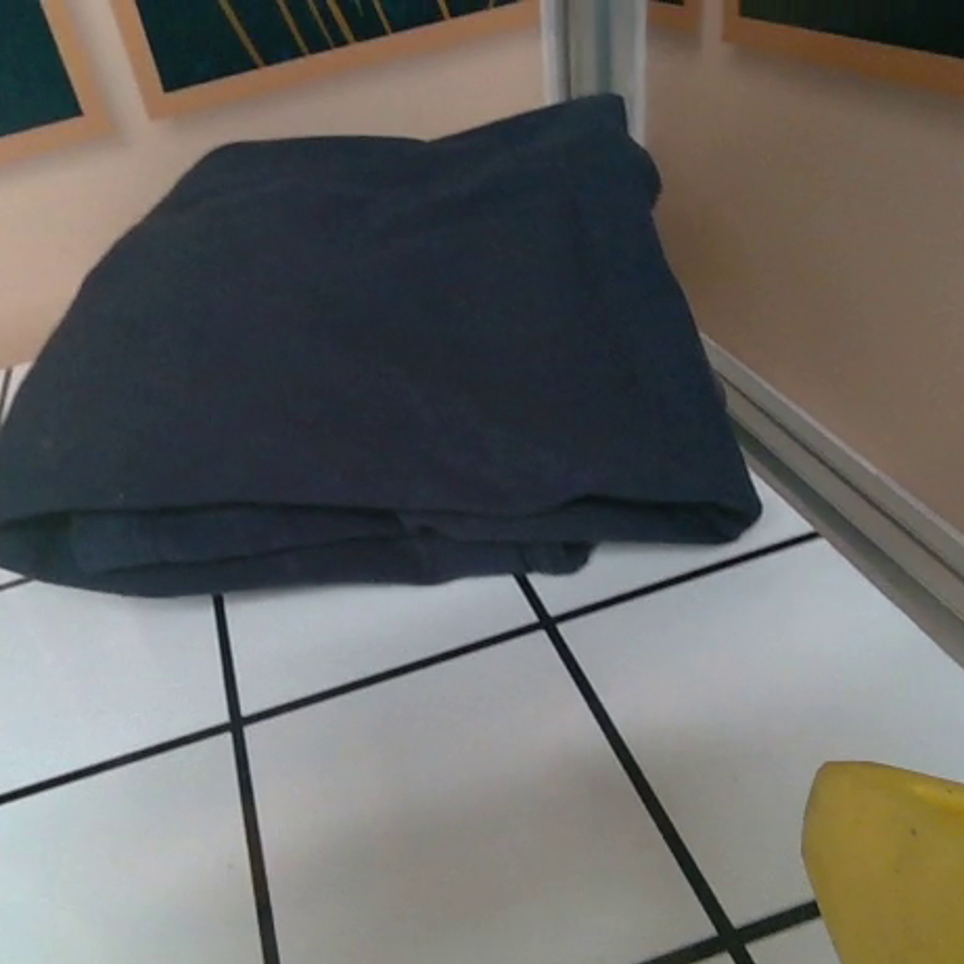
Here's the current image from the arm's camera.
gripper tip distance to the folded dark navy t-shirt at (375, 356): 19 cm
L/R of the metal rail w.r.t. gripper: right
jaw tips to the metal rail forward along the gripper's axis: 17 cm
